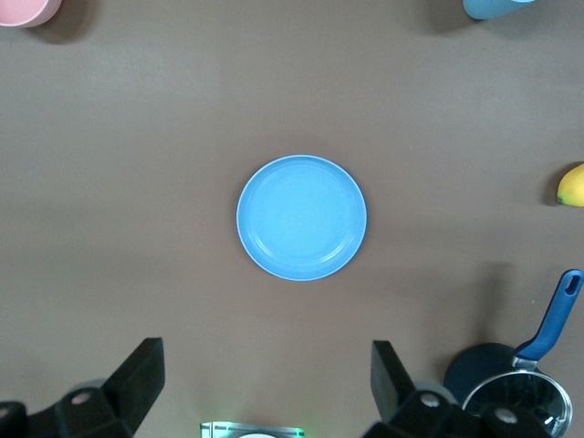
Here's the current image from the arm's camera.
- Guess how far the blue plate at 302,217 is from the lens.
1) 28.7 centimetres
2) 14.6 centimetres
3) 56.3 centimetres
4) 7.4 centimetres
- 3
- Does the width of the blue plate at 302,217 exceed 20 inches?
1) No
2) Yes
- 1
